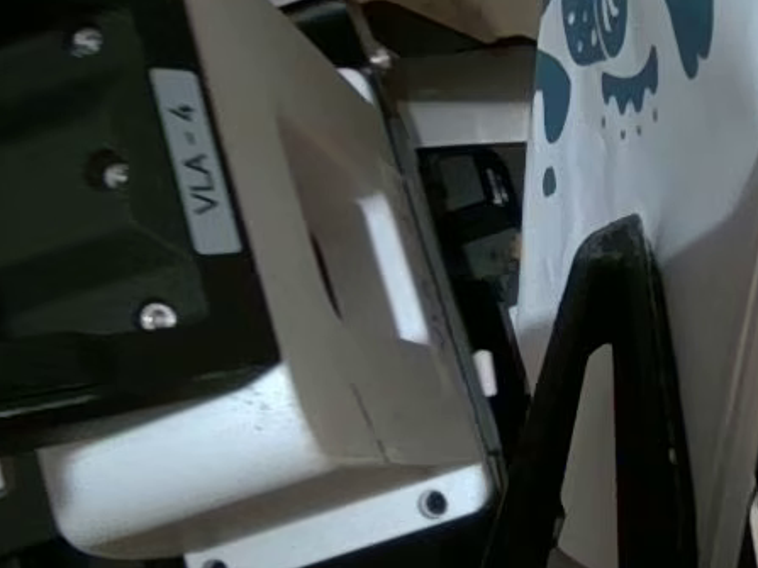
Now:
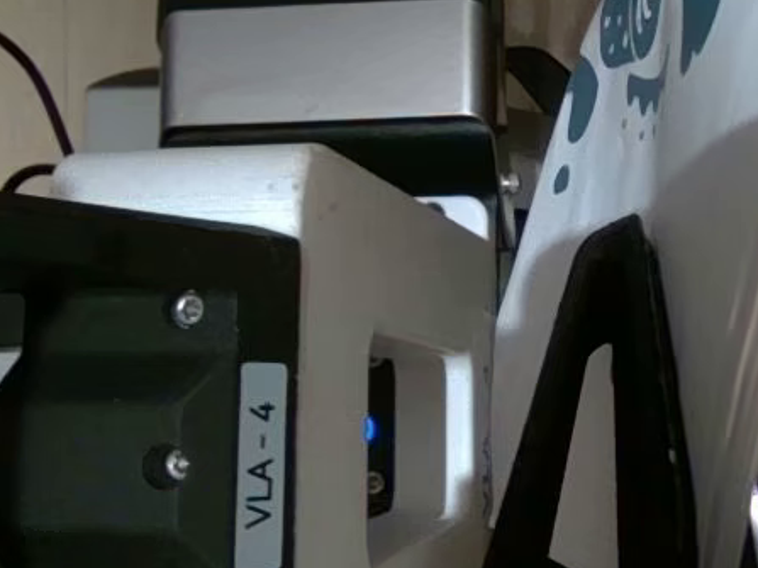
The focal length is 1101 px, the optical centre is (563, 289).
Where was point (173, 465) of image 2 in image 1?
[112, 176]
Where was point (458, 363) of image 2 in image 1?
[375, 207]
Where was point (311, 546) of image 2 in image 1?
[265, 246]
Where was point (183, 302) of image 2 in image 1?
[81, 37]
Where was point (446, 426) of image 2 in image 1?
[381, 267]
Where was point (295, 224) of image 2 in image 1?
out of view
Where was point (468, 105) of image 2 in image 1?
out of view
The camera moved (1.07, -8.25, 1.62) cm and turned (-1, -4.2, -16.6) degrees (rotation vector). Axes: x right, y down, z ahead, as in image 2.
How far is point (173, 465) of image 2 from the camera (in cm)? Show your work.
In image 1: (112, 176)
Lens distortion: small
Without the rotation = (112, 176) rotated by (1, 4.2, 16.6) degrees = (254, 50)
Disparity in y = 50 - 465 = -415 px
Pixels from centre = 50 - 289 = -239 px
Depth = (focal length * move down - pixels from centre * move ahead) / disparity = (1101 * (-8.25) - (-239) * 1.62) / (-415) = (-9083.25 - (-387.18)) / (-415) = -8696.07 / (-415) = 21.0 cm
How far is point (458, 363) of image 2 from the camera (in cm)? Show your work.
In image 1: (375, 207)
Lens distortion: small
Without the rotation = (375, 207) rotated by (1, 4.2, 16.6) degrees = (489, 150)
Disparity in y = 150 - 363 = -213 px
Pixels from centre = 150 - 289 = -139 px
Depth = (focal length * move down - pixels from centre * move ahead) / disparity = (1101 * (-8.25) - (-139) * 1.62) / (-213) = (-9083.25 - (-225.18)) / (-213) = -8858.07 / (-213) = 41.6 cm
